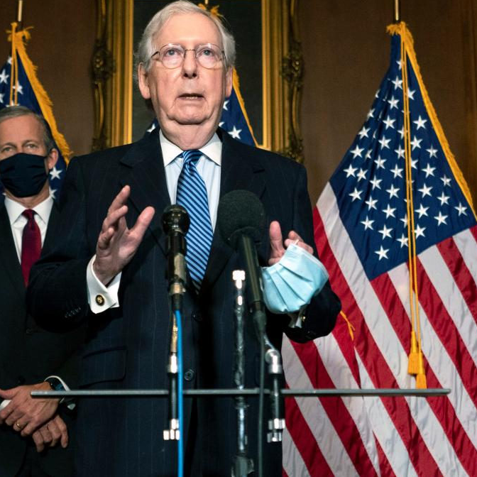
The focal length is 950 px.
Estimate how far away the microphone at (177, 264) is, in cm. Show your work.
Opposite edges: (175, 204), (175, 309)
True size parallel to the image plane ~ 20.1 cm
Size in the image = 309 - 204 = 105 px
Distance from the camera = focal length * true size / size in the image = 950 * 20.1 / 105 = 181.9 cm
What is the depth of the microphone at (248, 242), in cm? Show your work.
Opposite edges: (249, 191), (258, 337)
True size parallel to the image plane ~ 28.6 cm
Size in the image = sqrt((258 - 249)**2 + (337 - 191)**2) = 146 px
Distance from the camera = focal length * true size / size in the image = 950 * 28.6 / 146 = 186.1 cm
